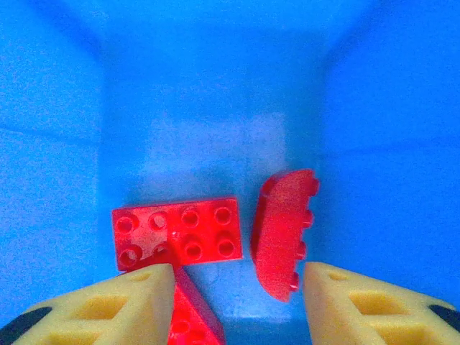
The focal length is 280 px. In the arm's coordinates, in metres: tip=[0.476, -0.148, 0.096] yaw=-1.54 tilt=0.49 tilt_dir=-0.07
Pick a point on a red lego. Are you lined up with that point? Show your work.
Red lego: pixel (283, 215)
Going straight down, the gripper lands at: (232, 246)
Error right in the picture ≈ 0.023 m
Error up in the picture ≈ 0.016 m
Picture right, in the arm's axes = (cos(yaw), sin(yaw)) = (cos(-1.54), sin(-1.54)) = (0.031, -1.000)
Picture up, in the arm's axes = (-sin(yaw), cos(yaw)) = (1.000, 0.031)
Move = error right × picture right + error up × picture up = 0.023 × (0.031, -1.000) + 0.016 × (1.000, 0.031) = (0.017, -0.023) m
Goal = tip + move = (0.476, -0.148) + (0.017, -0.023) = (0.493, -0.171) m
Length of the move = √(0.017² + (-0.023)²) = 0.029 m
Lined up (within 0.02 m)? 0.029 ≥ 0.02, so no
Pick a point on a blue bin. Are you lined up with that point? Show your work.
Blue bin: pixel (141, 102)
Going straight down, the gripper lands at: (232, 246)
Error right in the picture ≈ -0.052 m
Error up in the picture ≈ 0.079 m
Picture right, in the arm's axes = (cos(yaw), sin(yaw)) = (cos(-1.54), sin(-1.54)) = (0.031, -1.000)
Picture up, in the arm's axes = (-sin(yaw), cos(yaw)) = (1.000, 0.031)
Move = error right × picture right + error up × picture up = -0.052 × (0.031, -1.000) + 0.079 × (1.000, 0.031) = (0.077, 0.054) m
Goal = tip + move = (0.476, -0.148) + (0.077, 0.054) = (0.553, -0.094) m
Length of the move = √(0.077² + 0.054²) = 0.094 m
Lined up (within 0.02 m)? 0.094 ≥ 0.02, so no
